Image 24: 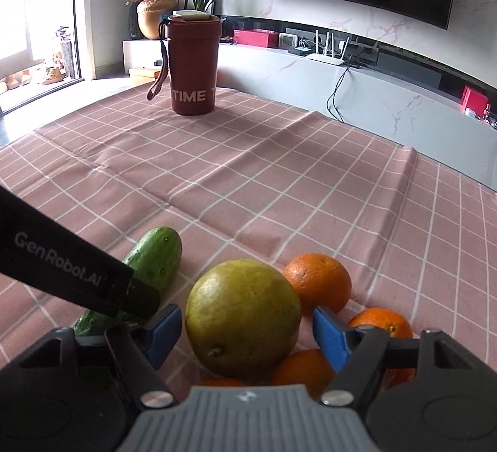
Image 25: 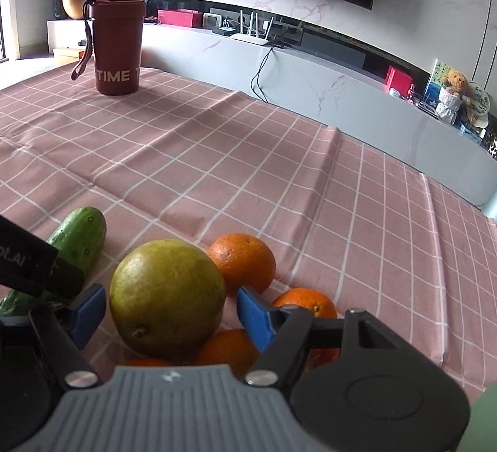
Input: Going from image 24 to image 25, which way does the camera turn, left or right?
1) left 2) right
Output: 2
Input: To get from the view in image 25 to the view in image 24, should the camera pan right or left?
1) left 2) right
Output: 1
